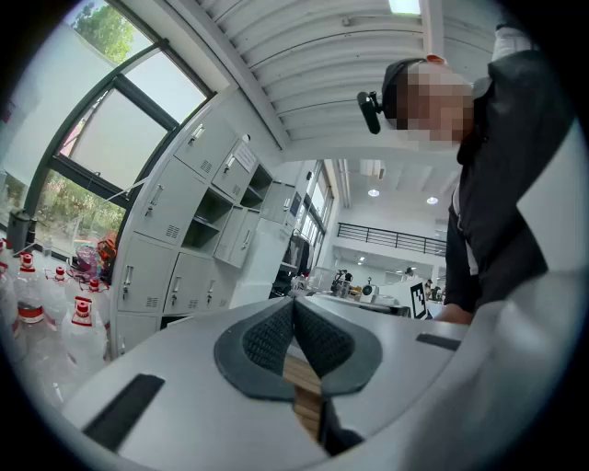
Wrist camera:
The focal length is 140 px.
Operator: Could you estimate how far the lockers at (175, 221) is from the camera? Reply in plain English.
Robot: Measured from the camera, the lockers at (175, 221) is 0.67 m away.
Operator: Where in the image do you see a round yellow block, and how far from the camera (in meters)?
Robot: This photo doesn't show any round yellow block.
